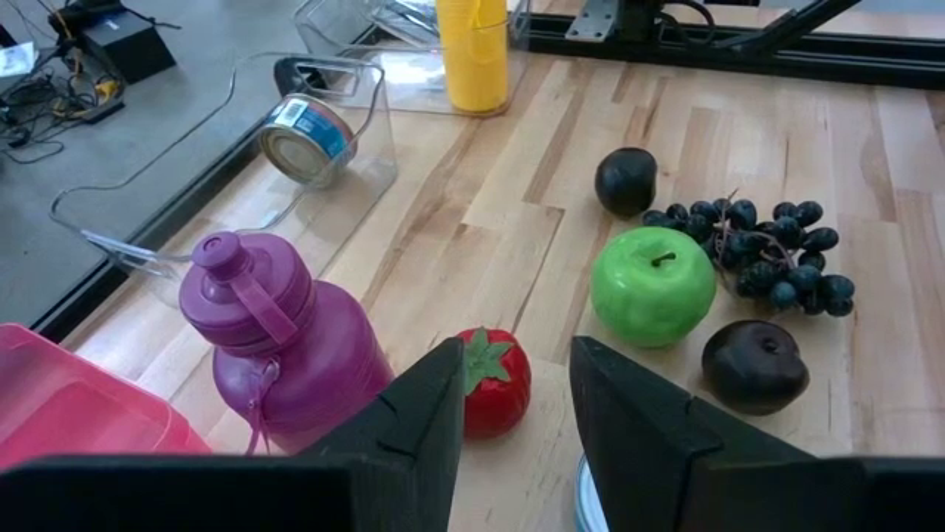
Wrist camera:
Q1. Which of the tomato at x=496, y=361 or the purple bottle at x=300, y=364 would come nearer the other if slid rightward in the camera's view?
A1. The purple bottle.

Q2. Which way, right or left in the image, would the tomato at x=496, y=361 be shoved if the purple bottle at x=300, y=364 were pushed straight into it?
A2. Right.

